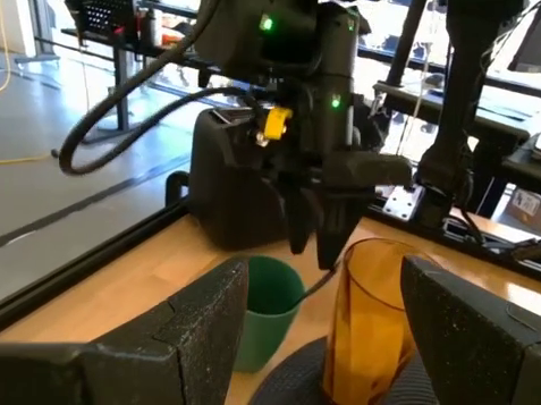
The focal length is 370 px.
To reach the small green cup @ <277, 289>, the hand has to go left.
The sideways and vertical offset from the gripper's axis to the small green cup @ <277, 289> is 2.3 centimeters to the left and 15.6 centimeters down.
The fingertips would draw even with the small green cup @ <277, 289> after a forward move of 22.8 centimeters.
